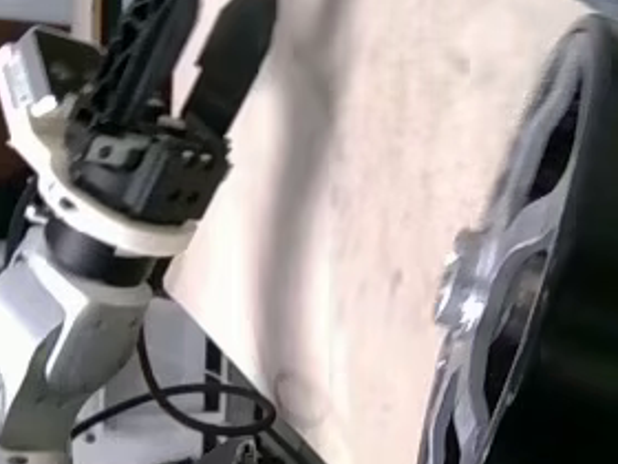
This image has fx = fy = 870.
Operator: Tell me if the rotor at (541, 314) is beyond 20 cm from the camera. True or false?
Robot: False.
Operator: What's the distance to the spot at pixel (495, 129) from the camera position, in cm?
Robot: 23.2 cm.
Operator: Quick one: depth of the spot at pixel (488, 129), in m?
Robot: 0.235 m.
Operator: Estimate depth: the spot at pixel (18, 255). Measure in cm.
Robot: 36.0 cm.
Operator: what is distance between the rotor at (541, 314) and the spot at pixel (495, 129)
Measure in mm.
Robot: 153 mm.
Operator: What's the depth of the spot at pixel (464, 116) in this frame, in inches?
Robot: 9.7 in.
